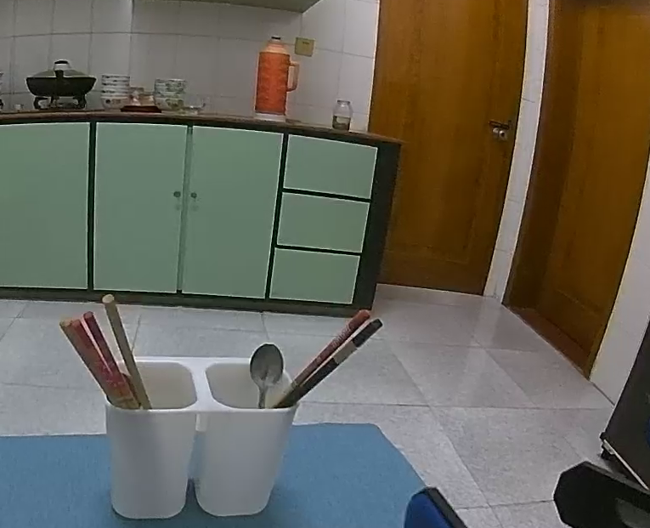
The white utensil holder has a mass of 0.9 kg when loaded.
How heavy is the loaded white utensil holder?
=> 0.9 kg
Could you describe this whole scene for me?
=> This is a tiled kitchen area with pale green cabinets along the back wall and brown wooden doors to the right. The counter holds a lidded pan, bowls, an orange-red flask and a small jar. In the foreground, a white two-part holder with chopsticks and a spoon stands on a blue surface.
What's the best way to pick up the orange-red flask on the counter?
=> By its side handle, keeping it upright.
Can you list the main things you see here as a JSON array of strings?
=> ["white two-compartment holder", "chopsticks", "spoon", "blue table surface", "green cabinets", "black pan with lid", "stacked bowls", "orange-red flask", "small glass jar", "wooden doors"]
What's farther from the viewpoint: the spot at pixel (460, 60) or the metal spoon near (267, 371)?
=> spot at pixel (460, 60)
